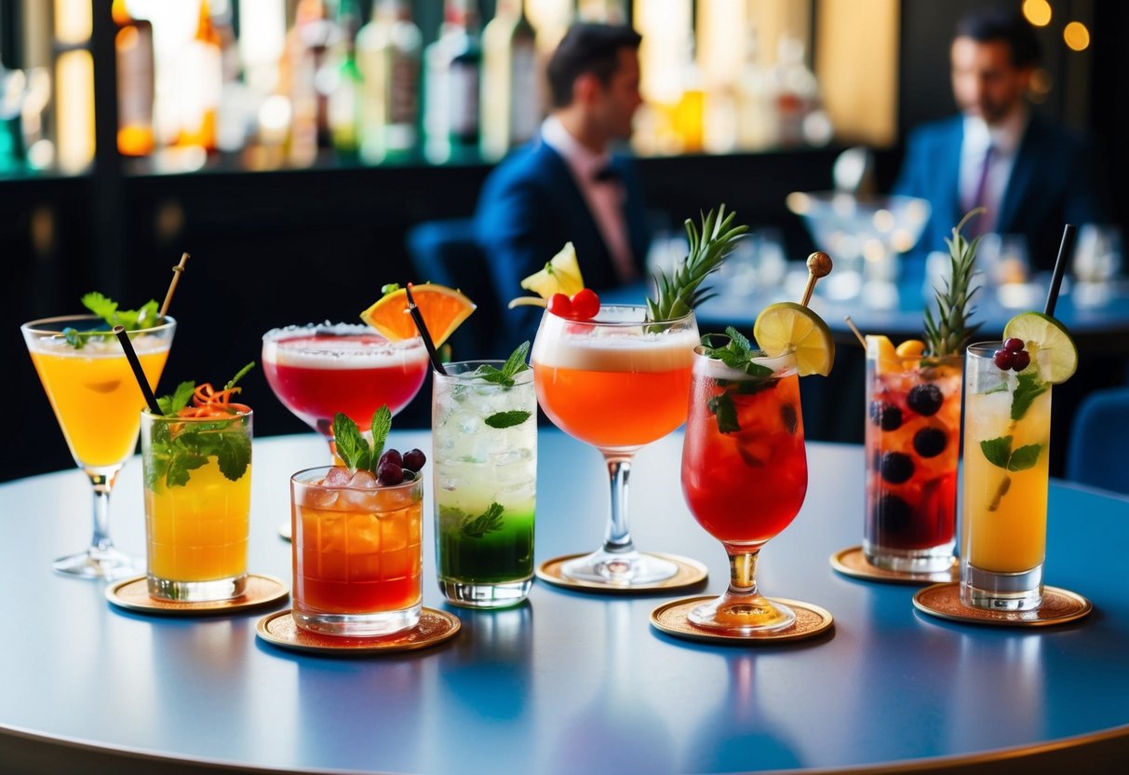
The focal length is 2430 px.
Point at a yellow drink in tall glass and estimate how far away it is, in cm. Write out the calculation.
Location: (1003, 481)
Endpoints: (1000, 345), (1001, 609)
Apparent size = √((1001 - 1000)² + (609 - 345)²) = 264 px
Real size ≈ 15.0 cm
Depth = focal length · real size / apparent size = 2430 · 15.0 / 264 = 138.1 cm
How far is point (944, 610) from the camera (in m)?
1.39
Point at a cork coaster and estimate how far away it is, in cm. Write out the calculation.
Location: (984, 616)
Endpoints: (913, 605), (1090, 611)
Apparent size = √((1090 - 913)² + (611 - 605)²) = 177 px
Real size ≈ 10.1 cm
Depth = focal length · real size / apparent size = 2430 · 10.1 / 177 = 138.7 cm
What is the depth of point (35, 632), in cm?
135.4
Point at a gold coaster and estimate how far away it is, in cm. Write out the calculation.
Location: (355, 645)
Endpoints: (260, 636), (456, 632)
Apparent size = √((456 - 260)² + (636 - 632)²) = 196 px
Real size ≈ 10.7 cm
Depth = focal length · real size / apparent size = 2430 · 10.7 / 196 = 132.7 cm
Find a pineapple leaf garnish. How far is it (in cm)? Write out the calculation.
Location: (954, 297)
Endpoints: (943, 355), (971, 210)
Apparent size = √((971 - 943)² + (355 - 210)²) = 148 px
Real size ≈ 9.0 cm
Depth = focal length · real size / apparent size = 2430 · 9.0 / 148 = 147.8 cm
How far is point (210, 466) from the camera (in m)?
1.39
